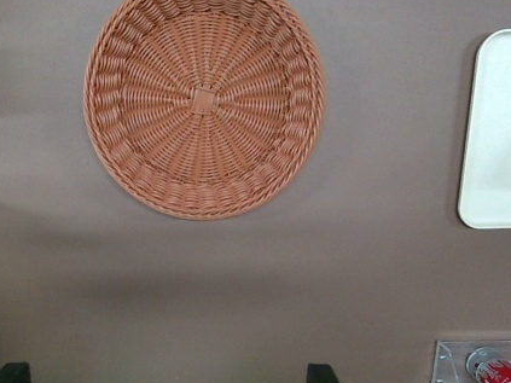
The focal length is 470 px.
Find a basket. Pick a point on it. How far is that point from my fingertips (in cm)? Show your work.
Where the fingertips would meet: pixel (172, 371), depth: about 16.3 cm
Basket: pixel (205, 91), depth: about 60.5 cm
Forward = object depth - fingertip depth = 60.5 - 16.3 = 44.2 cm
Right of the fingertips: about 1.0 cm
Down from the fingertips: about -22.0 cm
Straight-line distance = sqrt(forward^2 + right^2 + down^2) = sqrt(44.2^2 + 1.0^2 + (-22.0)^2) = 49.4 cm
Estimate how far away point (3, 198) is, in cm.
65.3
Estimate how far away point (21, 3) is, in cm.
59.0
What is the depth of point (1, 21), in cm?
59.5
